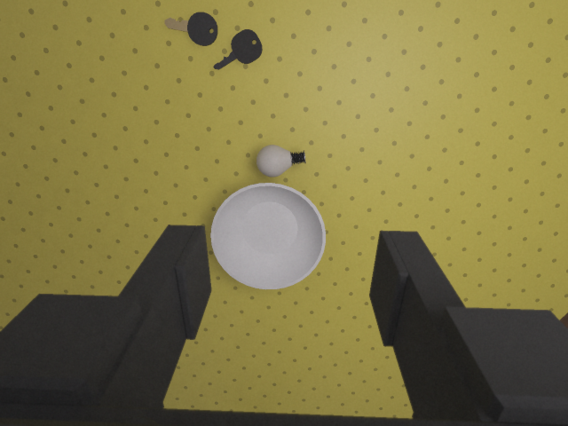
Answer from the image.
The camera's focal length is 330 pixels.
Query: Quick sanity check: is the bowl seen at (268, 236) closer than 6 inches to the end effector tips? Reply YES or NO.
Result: NO
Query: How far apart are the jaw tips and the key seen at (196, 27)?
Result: Measured at the fingertips, my distance to the key seen at (196, 27) is 11.2 inches.
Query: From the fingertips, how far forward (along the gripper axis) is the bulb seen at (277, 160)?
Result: The approach-axis offset between the TCP and the bulb seen at (277, 160) is 8.7 inches.
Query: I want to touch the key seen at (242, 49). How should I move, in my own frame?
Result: To touch the key seen at (242, 49), the robot must shift its gripper 1.9 inches to the left, 2.0 inches up and 10.3 inches forward.
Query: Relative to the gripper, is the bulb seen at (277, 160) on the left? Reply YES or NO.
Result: YES
